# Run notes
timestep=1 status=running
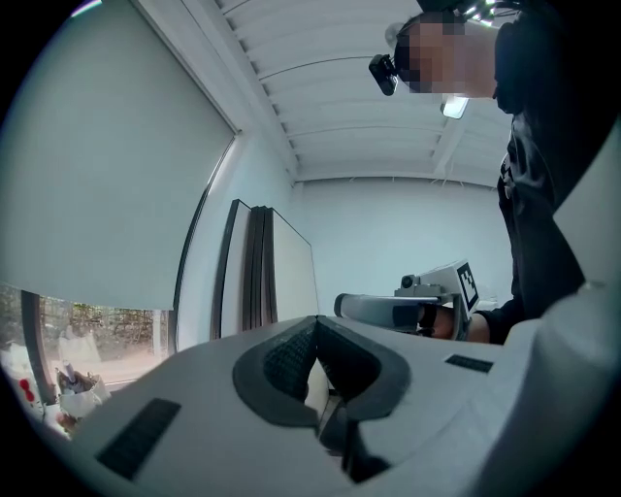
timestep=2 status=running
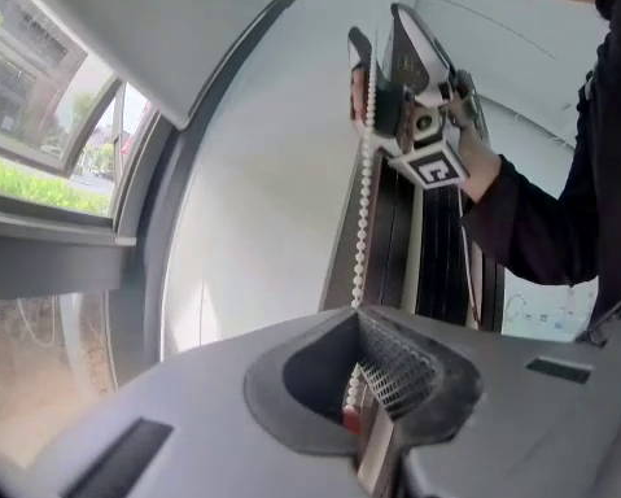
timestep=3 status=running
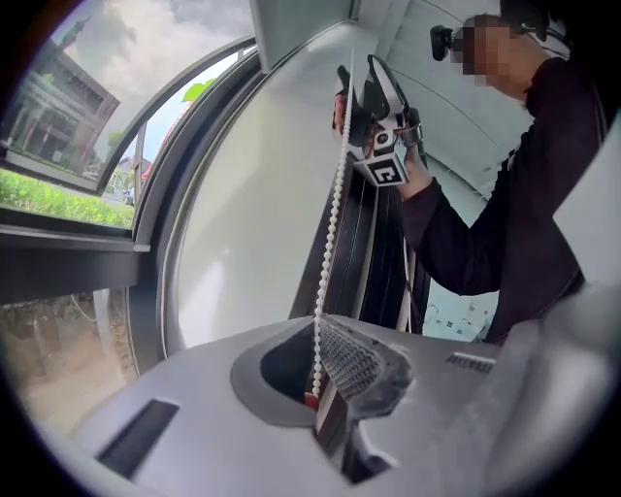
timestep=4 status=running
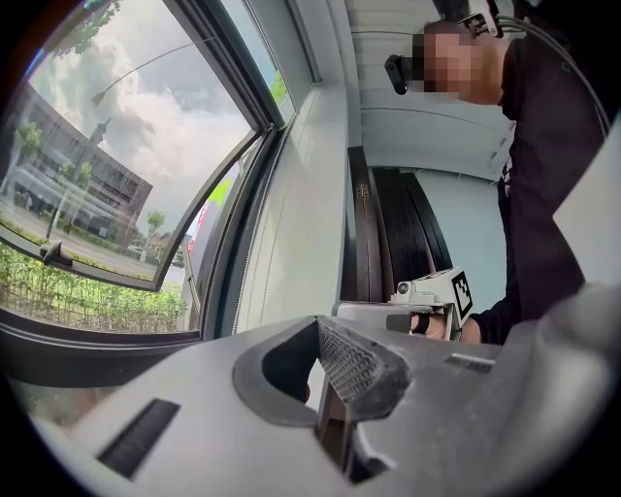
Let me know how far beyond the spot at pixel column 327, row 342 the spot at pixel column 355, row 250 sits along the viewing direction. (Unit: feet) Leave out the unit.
0.9
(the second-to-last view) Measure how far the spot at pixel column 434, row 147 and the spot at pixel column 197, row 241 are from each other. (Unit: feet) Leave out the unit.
7.5
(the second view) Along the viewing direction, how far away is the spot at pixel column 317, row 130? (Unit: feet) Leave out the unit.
0.8
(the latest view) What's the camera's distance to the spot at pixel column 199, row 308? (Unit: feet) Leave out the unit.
1.0
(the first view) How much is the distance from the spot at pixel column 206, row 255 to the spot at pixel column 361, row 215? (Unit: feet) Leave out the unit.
5.5
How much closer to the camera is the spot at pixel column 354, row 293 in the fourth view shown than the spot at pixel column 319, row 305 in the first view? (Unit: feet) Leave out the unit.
4.0
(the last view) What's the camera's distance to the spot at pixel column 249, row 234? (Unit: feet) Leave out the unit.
1.3
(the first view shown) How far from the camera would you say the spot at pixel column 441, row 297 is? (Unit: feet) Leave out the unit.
0.4
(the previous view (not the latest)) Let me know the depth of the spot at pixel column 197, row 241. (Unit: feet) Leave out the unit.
0.7
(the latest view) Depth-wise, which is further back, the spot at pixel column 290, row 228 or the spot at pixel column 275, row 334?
spot at pixel column 290, row 228
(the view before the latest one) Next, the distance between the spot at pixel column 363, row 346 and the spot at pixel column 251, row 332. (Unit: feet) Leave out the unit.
0.2
